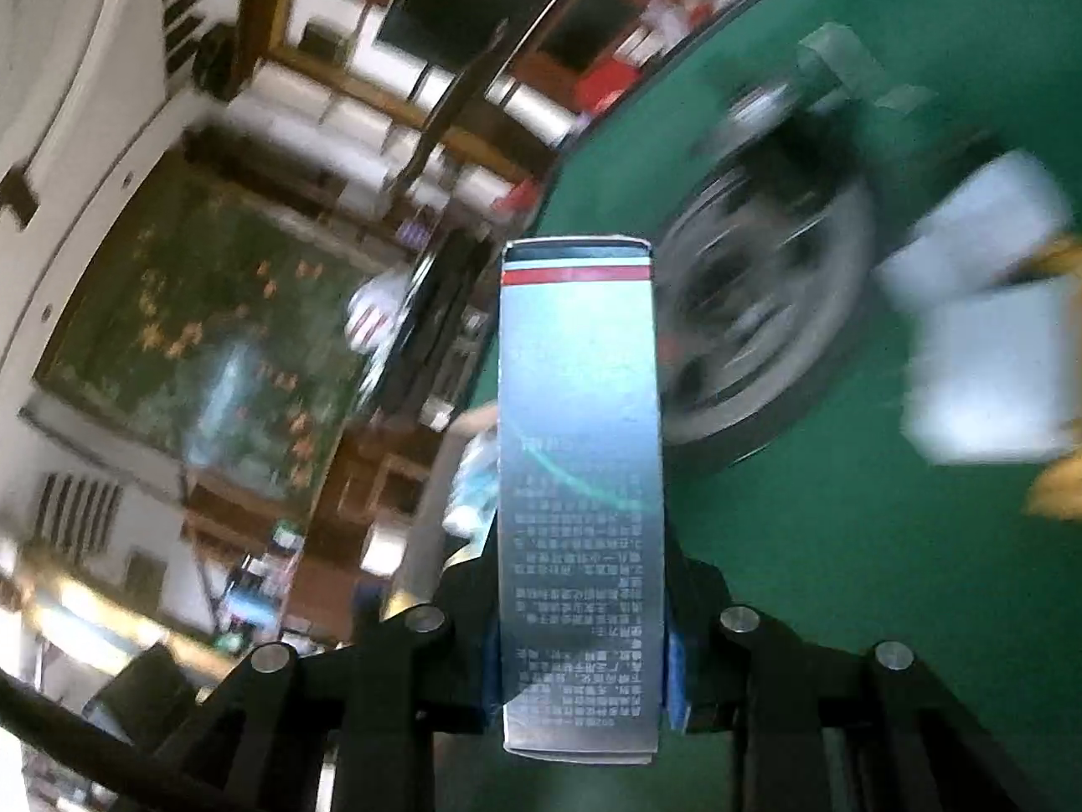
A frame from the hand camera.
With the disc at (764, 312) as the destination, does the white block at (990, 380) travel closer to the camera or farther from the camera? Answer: Farther
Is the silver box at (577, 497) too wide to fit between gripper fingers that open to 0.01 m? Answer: Yes
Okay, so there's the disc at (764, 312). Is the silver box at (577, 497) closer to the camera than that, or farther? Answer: Closer
